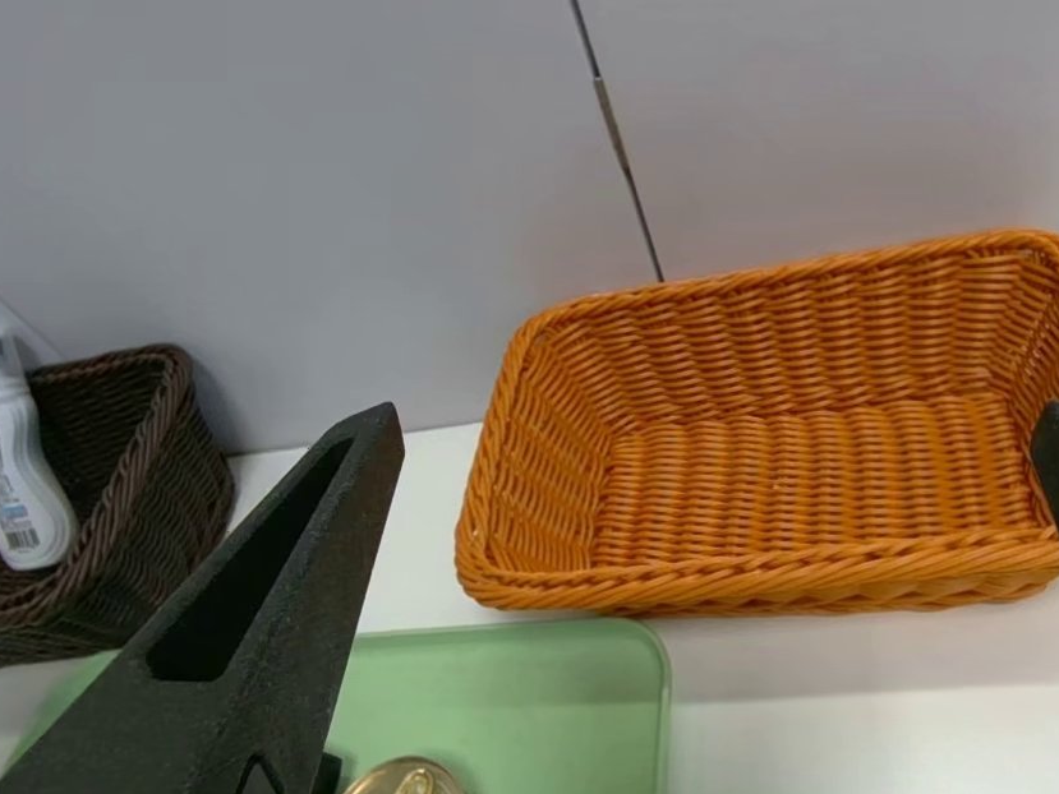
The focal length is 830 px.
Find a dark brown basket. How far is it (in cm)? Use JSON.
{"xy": [137, 509], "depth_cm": 46.2}
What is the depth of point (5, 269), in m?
0.494
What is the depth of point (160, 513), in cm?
48.6
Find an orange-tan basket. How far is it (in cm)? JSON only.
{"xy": [816, 420], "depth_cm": 47.5}
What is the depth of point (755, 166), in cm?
41.0
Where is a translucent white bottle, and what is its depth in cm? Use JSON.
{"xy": [3, 453], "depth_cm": 51.5}
